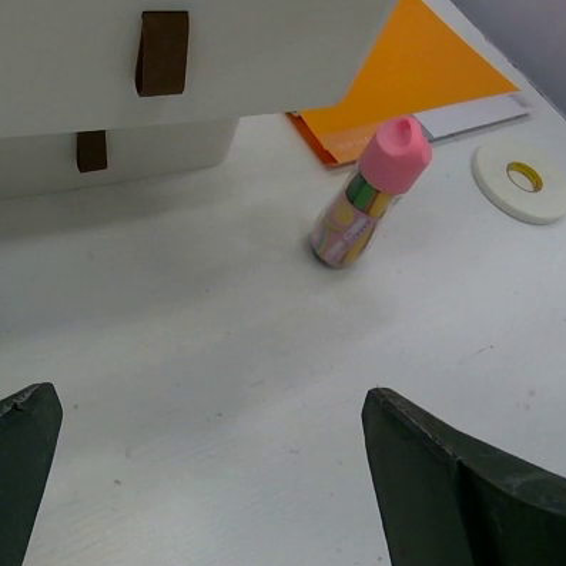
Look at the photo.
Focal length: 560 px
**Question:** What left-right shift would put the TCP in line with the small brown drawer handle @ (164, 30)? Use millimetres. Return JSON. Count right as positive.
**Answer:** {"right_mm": -23}

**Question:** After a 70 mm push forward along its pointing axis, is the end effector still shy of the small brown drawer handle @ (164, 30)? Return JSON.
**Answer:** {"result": true}

